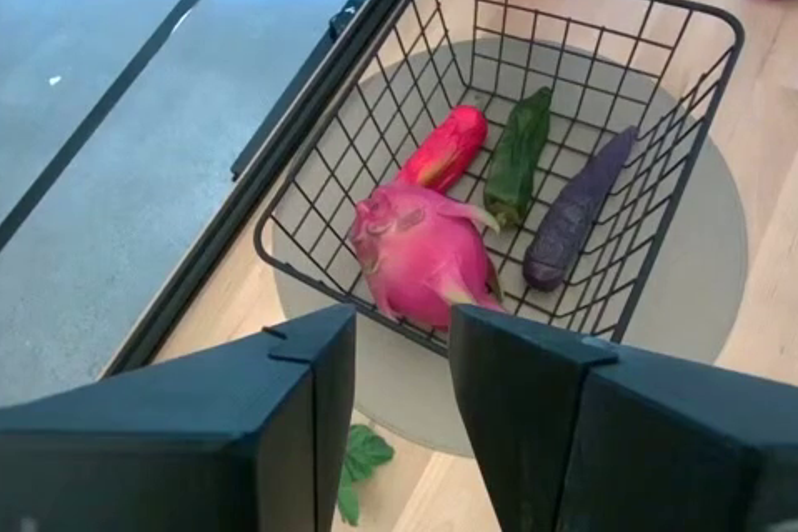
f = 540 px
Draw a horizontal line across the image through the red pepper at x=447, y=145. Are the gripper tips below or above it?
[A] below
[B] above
A
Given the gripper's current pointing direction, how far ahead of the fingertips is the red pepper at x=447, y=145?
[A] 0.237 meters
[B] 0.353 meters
B
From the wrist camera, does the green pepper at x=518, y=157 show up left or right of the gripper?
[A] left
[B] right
B
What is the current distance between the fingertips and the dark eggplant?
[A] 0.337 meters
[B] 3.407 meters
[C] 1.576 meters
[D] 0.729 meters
A
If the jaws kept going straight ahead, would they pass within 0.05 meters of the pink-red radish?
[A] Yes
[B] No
B
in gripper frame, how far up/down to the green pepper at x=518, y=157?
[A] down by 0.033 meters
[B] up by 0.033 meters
A
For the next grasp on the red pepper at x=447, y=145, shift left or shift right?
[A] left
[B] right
B
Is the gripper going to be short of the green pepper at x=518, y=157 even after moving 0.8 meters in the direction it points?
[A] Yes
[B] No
B
